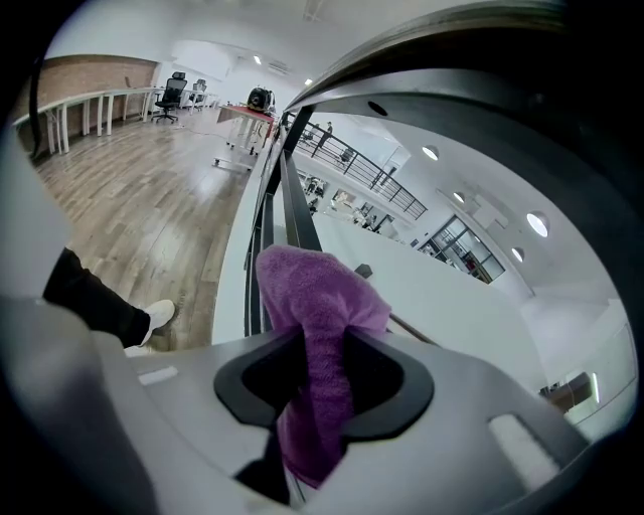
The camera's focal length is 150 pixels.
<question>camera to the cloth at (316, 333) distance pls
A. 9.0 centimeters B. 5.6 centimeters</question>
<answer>A</answer>
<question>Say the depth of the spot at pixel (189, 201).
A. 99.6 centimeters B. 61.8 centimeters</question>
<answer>A</answer>
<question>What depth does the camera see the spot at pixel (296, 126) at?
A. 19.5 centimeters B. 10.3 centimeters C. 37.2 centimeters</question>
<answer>C</answer>
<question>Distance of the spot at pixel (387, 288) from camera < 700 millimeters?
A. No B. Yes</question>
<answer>A</answer>
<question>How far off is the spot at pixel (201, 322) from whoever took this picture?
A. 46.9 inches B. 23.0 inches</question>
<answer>B</answer>
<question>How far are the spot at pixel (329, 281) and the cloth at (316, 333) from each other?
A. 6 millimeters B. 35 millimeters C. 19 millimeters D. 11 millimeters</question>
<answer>B</answer>
